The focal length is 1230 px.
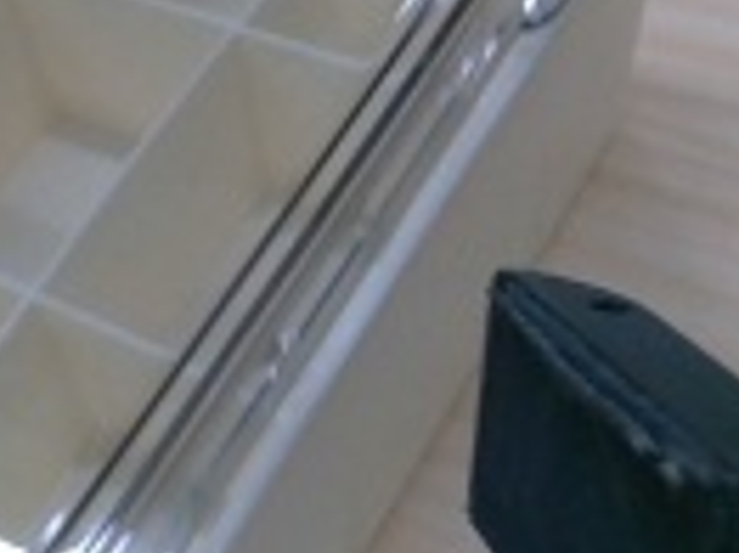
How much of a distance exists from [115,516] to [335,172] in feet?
0.171

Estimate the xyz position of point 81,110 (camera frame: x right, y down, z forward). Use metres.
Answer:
(-0.064, -0.037, 0.269)

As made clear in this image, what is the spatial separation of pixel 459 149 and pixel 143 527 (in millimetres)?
65

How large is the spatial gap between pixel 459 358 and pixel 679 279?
0.051 m

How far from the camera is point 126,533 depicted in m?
0.132

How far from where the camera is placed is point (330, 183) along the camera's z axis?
15.6 centimetres

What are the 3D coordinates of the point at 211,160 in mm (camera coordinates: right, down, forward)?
(-30, -22, 230)

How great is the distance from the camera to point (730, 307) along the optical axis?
0.786 feet

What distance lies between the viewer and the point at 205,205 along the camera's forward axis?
0.234 metres

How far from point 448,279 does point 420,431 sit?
0.035 m

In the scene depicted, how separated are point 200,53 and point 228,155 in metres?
0.020

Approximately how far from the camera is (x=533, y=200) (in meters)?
0.219

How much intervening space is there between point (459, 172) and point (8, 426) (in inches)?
3.34

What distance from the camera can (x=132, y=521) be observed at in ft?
0.437

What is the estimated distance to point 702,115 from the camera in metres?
0.265

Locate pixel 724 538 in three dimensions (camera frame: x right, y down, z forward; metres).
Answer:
(0.020, 0.015, 0.078)

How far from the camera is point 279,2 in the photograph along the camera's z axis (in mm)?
232

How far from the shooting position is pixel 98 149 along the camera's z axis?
0.878 ft
